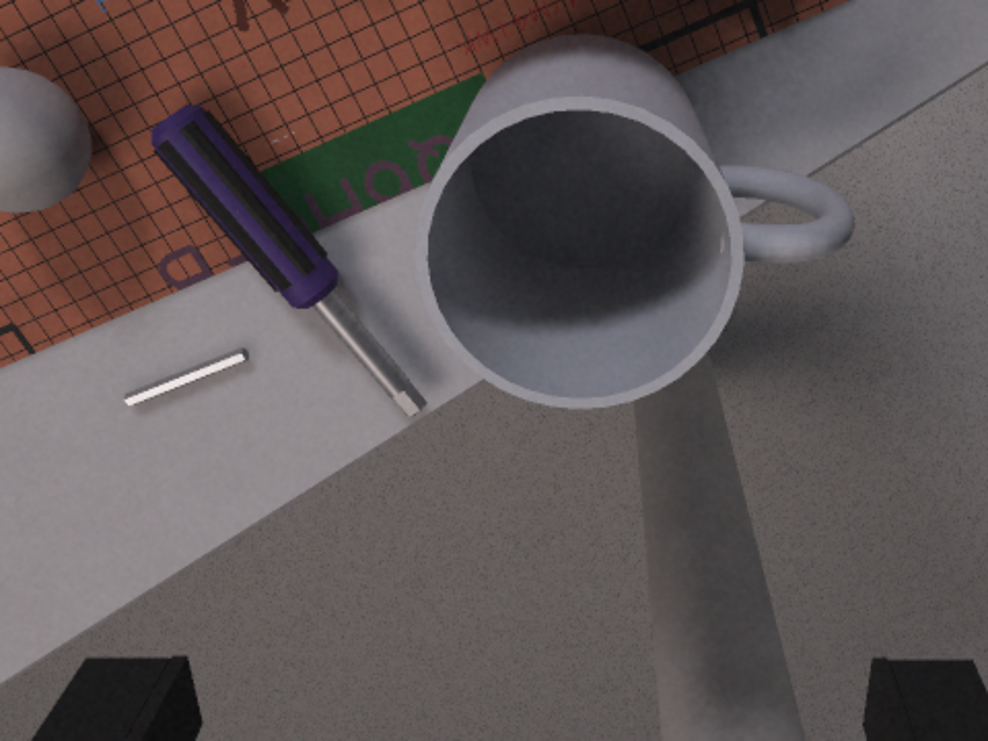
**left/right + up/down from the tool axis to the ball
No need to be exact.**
16 centimetres to the left, 2 centimetres up

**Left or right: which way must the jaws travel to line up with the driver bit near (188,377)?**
Left

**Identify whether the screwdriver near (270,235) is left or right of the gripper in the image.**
Left

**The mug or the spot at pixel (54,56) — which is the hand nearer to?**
The mug

